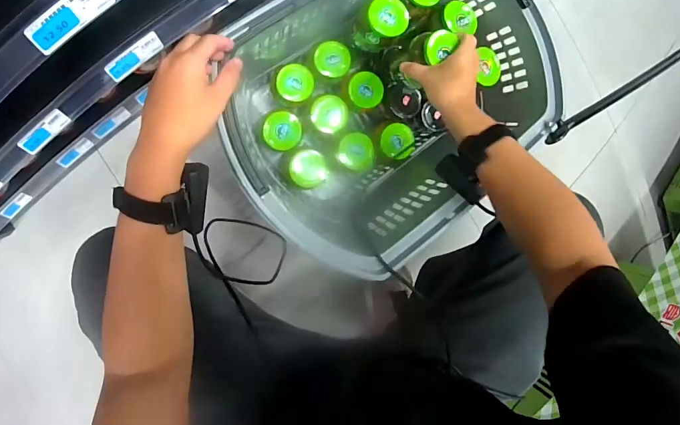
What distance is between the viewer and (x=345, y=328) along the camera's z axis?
3.017 ft

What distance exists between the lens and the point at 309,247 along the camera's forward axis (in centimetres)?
49.1

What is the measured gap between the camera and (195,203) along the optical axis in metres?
0.40

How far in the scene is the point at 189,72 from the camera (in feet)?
1.10

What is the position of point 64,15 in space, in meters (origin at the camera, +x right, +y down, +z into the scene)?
(-0.226, -0.150, 0.248)

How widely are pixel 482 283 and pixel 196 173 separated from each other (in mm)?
444

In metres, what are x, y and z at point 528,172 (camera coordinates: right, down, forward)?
(0.189, -0.034, 0.379)

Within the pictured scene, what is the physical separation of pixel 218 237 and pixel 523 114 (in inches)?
26.19

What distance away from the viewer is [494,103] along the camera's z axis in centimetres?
68.7

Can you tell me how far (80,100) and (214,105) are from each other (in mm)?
246

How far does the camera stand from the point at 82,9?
25.5cm

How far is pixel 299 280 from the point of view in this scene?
878 mm

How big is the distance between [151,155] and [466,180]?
35.6 cm

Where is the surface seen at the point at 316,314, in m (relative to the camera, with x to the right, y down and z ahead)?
(-0.052, 0.230, 0.900)

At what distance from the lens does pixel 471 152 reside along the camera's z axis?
0.46 m

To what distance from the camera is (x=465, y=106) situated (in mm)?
467

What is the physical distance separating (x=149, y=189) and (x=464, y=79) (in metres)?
0.39
